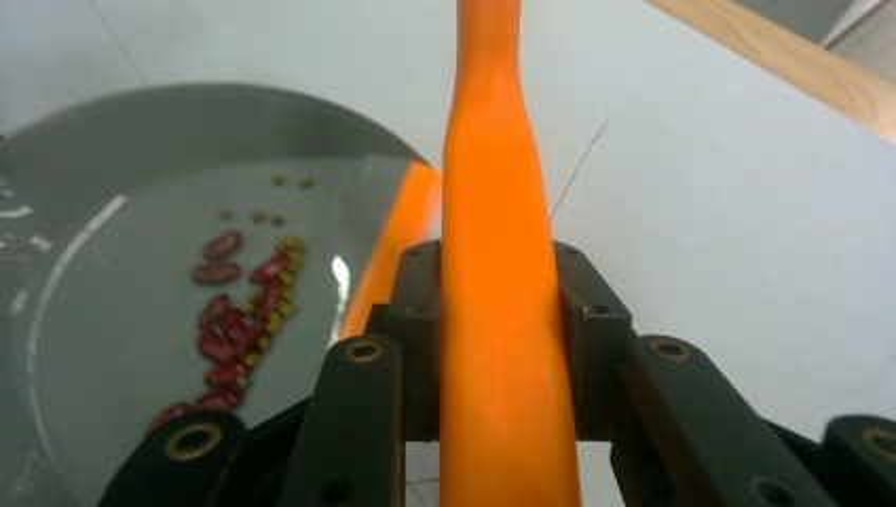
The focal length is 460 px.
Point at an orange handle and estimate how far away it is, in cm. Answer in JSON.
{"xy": [508, 432], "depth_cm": 7.2}
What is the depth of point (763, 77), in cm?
27.1
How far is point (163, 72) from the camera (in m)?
0.243
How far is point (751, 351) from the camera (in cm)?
17.7
